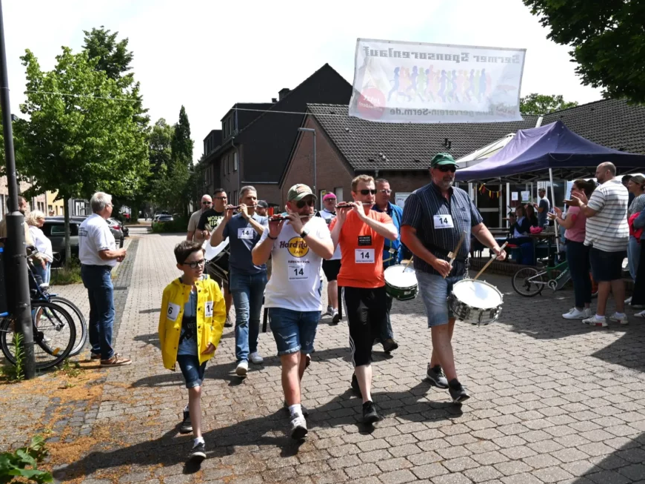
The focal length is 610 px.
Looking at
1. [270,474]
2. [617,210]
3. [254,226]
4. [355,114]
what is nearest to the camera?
[270,474]

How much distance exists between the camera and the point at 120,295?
12750mm

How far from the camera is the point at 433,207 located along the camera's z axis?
4880mm

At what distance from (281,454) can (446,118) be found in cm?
871

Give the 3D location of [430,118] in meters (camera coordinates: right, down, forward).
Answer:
(2.02, -2.31, 11.34)

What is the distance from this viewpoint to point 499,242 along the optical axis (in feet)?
49.3

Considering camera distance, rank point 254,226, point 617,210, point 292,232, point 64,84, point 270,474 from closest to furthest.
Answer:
point 270,474
point 292,232
point 254,226
point 617,210
point 64,84

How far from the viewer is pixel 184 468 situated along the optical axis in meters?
3.98

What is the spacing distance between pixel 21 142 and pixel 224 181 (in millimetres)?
38189

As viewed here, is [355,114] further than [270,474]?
Yes

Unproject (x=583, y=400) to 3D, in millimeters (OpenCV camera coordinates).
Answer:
(2132, 1296, 4925)

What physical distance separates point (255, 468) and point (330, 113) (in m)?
29.6

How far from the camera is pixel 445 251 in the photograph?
4.92m

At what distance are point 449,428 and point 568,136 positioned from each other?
9.66 metres

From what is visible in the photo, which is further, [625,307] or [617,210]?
[625,307]

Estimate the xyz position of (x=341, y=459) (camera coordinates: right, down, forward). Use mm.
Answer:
(122, 1424, 3999)

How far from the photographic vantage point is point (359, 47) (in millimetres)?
10429

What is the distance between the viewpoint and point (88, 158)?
16.2m

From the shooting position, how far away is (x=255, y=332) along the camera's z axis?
645 centimetres

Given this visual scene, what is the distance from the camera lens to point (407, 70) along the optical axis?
35.9 feet

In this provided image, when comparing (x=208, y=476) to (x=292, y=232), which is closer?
(x=208, y=476)

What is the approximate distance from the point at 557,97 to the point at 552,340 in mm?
70417

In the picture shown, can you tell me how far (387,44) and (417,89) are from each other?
102 cm
